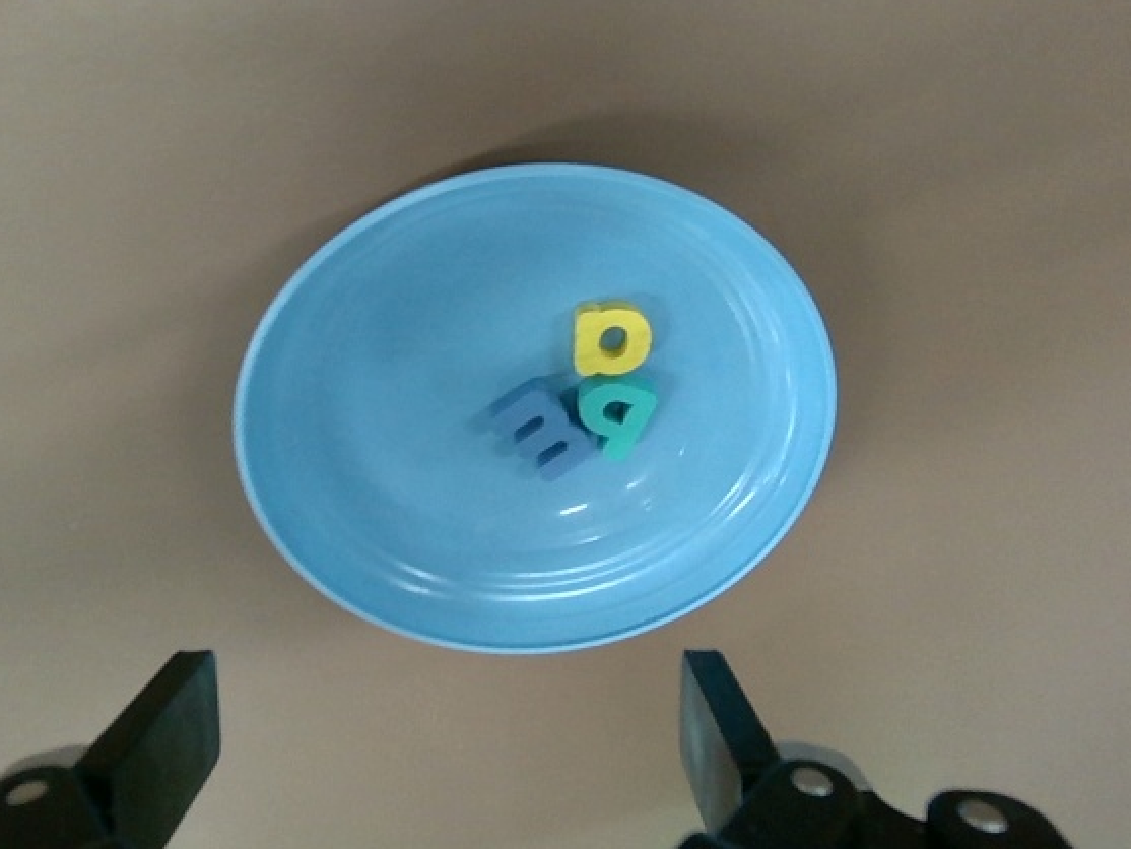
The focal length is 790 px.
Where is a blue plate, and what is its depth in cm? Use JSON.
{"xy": [439, 301], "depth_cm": 24.8}
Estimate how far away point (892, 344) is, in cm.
27.3
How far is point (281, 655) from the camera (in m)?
0.336
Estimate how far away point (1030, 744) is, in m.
0.398
